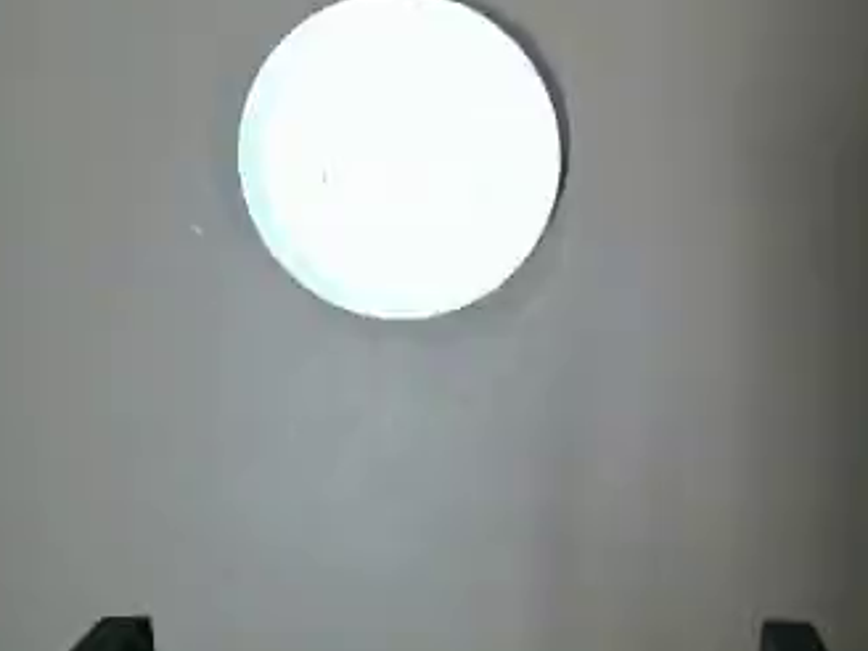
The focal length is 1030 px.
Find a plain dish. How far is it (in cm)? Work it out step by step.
Pixel: (400, 154)
Endpoints: (284, 38), (514, 268)
Apparent span = √((514 - 284)² + (268 - 38)²) = 325 px
Real span ≈ 18.4 cm
Depth = focal length · real span / apparent span = 1030 · 18.4 / 325 = 58.3 cm
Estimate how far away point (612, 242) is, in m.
0.598
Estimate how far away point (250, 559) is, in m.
0.643
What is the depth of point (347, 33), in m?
0.579
